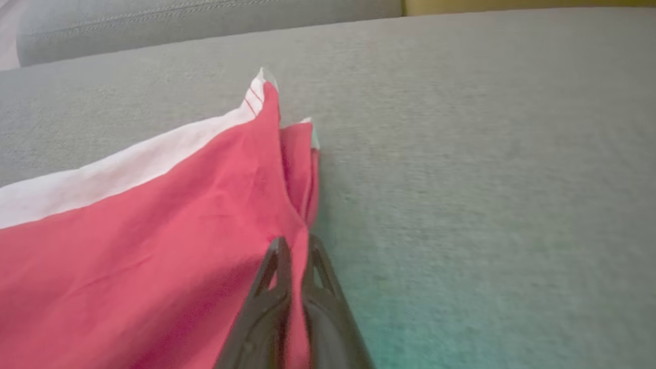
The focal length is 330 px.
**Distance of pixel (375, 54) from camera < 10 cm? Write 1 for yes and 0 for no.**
0

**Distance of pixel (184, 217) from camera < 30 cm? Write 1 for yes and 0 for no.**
1

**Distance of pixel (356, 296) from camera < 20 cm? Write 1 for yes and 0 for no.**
1

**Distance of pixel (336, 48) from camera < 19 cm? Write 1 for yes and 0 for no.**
0

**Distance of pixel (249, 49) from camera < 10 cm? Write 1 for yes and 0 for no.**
0

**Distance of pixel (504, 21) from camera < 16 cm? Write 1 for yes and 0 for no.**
0

